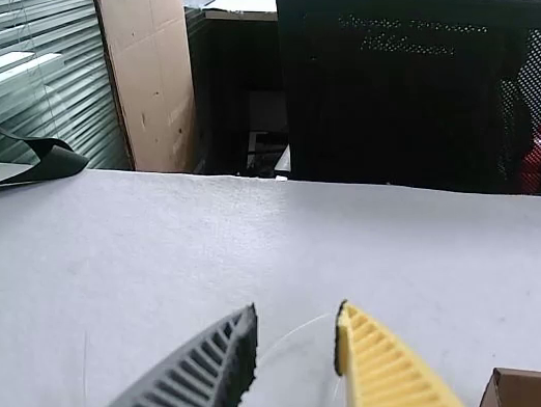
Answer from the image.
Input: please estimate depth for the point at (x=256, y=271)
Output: 38.0 centimetres
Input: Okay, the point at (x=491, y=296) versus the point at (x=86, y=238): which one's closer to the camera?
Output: the point at (x=491, y=296)
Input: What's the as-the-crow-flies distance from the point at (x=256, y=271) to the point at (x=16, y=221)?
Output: 24.4 centimetres
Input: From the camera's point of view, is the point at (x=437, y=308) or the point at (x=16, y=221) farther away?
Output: the point at (x=16, y=221)
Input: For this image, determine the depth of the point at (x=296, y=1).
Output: 47.2 centimetres
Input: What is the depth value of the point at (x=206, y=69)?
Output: 170.9 centimetres
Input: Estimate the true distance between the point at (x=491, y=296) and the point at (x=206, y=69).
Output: 152.3 centimetres
